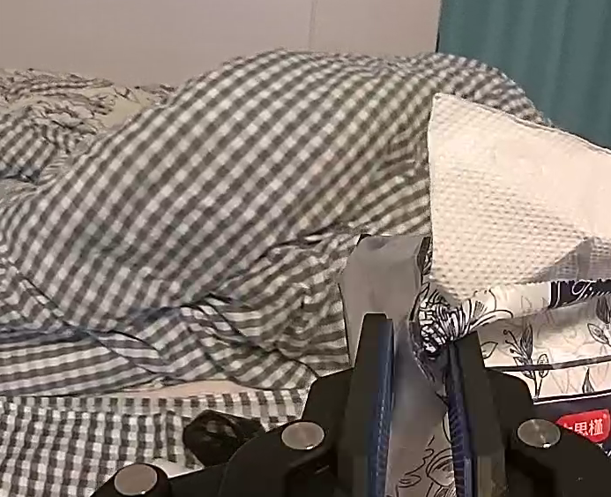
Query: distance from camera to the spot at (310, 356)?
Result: About 60.3 centimeters.
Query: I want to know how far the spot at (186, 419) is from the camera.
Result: The depth is 54.7 centimeters.
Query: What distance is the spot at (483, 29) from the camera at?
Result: Looks like 137.3 centimeters.
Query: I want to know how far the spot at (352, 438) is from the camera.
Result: The depth is 8.3 centimeters.
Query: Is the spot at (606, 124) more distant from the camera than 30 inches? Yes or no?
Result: Yes
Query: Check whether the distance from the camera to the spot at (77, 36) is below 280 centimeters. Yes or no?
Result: Yes
